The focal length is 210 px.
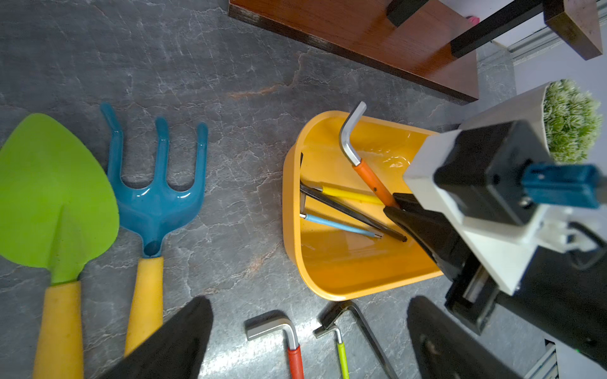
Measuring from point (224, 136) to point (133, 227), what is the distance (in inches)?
4.20

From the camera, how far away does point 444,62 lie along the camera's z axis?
37.1 cm

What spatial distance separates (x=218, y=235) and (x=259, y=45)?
0.199m

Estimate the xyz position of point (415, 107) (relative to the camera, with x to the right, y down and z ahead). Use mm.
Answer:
(182, -123, 352)

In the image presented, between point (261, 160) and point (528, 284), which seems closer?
point (528, 284)

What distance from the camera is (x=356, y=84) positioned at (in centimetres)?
29.8

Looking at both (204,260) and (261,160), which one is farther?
(261,160)

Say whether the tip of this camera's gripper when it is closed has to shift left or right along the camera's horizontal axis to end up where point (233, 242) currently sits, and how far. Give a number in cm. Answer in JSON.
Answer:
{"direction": "left", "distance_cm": 7.3}

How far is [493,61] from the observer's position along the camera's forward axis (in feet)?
1.610

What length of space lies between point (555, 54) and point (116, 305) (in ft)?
2.951

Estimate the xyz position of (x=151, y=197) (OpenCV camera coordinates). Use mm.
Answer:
(-131, 8, 181)

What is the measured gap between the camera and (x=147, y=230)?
0.568ft

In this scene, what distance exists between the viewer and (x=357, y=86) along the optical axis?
11.75 inches

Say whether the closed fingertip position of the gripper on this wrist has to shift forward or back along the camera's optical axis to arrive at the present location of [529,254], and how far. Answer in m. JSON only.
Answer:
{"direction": "forward", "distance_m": 0.019}

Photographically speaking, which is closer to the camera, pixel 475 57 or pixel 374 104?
pixel 374 104

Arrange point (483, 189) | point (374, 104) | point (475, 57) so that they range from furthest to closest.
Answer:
point (475, 57) → point (374, 104) → point (483, 189)

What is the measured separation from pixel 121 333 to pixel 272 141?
0.205m

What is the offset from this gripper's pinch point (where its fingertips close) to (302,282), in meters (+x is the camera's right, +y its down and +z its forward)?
(-0.004, 0.051, 0.148)

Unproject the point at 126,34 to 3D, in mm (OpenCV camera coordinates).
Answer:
(-157, -125, 186)

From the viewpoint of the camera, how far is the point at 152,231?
17.4 centimetres

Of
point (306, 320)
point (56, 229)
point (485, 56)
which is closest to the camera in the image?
point (56, 229)

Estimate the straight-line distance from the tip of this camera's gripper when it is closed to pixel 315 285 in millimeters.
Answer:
87

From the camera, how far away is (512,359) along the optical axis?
0.436 meters

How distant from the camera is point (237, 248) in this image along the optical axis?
21.5cm

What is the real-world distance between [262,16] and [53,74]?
0.603ft

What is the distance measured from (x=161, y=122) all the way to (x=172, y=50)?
0.074 meters

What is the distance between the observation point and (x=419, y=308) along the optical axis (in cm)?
8.6
